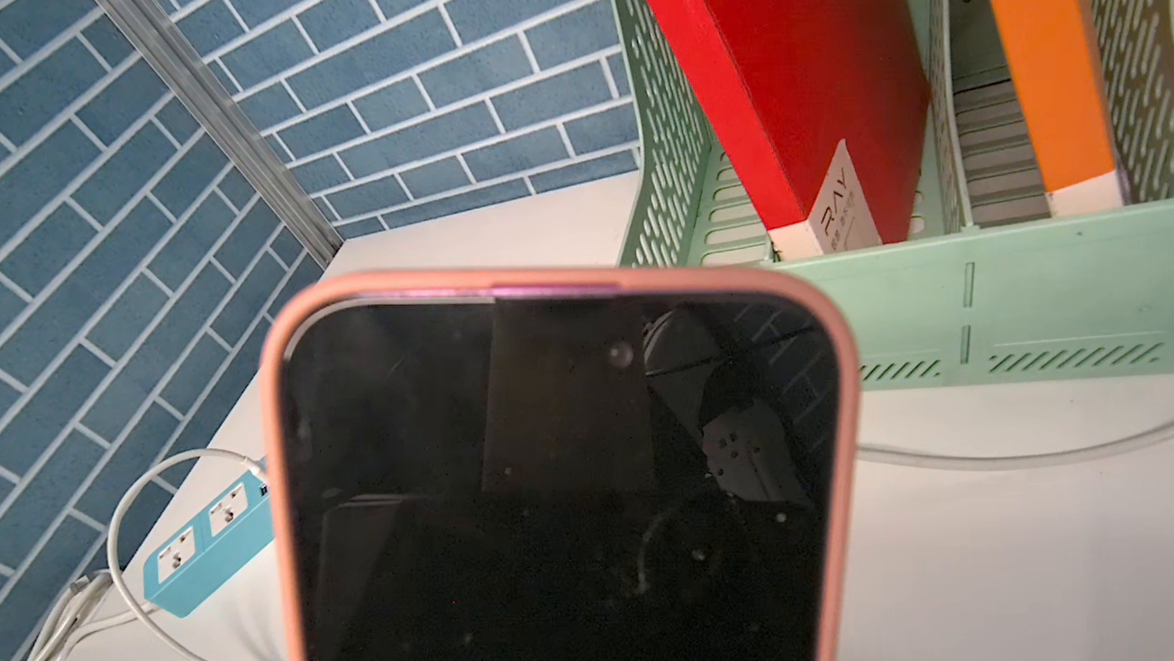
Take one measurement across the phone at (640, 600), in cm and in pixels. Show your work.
Actual size ~ 7.3 cm
Edge pixels: (285, 600), (839, 600)
Size in pixels = 839 - 285 = 554 px
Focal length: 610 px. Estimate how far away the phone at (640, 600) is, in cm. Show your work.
Distance from the camera = focal length * actual size / size in pixels = 610 * 7.3 / 554 = 8.0 cm
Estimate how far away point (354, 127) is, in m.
0.657
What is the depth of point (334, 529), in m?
0.077
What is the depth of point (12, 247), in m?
0.530
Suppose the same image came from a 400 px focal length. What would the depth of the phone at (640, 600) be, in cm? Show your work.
Distance from the camera = focal length * actual size / size in pixels = 400 * 7.3 / 554 = 5.3 cm
